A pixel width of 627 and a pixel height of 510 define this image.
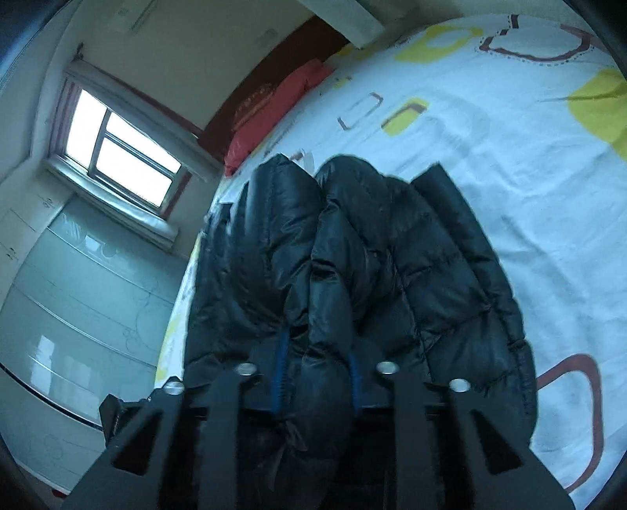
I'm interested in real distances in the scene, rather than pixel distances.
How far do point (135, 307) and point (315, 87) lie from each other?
2257 millimetres

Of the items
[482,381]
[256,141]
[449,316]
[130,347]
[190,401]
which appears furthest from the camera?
[130,347]

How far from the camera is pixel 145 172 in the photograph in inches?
69.93

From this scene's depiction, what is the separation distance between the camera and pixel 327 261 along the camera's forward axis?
0.354 ft

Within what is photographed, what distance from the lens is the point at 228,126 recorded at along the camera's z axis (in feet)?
4.95

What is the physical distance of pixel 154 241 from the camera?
2148 mm

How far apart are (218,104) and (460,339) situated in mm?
1994

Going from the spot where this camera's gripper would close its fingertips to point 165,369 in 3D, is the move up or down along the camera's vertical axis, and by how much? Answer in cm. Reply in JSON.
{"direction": "down", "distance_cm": 35.1}

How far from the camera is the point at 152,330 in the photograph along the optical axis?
71.90 inches

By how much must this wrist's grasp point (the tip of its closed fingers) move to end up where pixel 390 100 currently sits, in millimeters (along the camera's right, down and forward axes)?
(137, -343, 230)

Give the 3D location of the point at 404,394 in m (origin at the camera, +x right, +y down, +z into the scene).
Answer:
(0.027, 0.039, 0.062)

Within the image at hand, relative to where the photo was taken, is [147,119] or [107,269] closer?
[147,119]

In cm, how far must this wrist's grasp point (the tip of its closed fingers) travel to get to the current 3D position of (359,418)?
7.0

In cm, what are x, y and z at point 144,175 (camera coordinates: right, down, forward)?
(-166.8, -87.4, 179.1)

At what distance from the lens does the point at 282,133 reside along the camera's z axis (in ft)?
2.96

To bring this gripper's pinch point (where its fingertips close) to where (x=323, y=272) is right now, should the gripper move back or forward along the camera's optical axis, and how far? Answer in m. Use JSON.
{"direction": "back", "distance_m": 0.022}

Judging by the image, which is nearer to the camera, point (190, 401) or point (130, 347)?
point (190, 401)

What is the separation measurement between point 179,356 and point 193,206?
1893 mm

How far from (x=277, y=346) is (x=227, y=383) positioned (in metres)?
0.03

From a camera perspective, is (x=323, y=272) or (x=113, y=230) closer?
(x=323, y=272)

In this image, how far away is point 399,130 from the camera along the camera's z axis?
29.8cm

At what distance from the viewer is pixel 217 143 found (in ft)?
5.25

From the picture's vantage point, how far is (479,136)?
18.5 cm

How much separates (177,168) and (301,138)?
179.1 centimetres

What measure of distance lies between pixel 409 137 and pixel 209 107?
5.976 ft

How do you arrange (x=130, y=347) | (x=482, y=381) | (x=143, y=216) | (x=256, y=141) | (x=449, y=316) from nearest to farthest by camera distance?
(x=482, y=381), (x=449, y=316), (x=256, y=141), (x=130, y=347), (x=143, y=216)

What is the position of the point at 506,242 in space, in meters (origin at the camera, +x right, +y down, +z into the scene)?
(0.137, -0.016, 0.133)
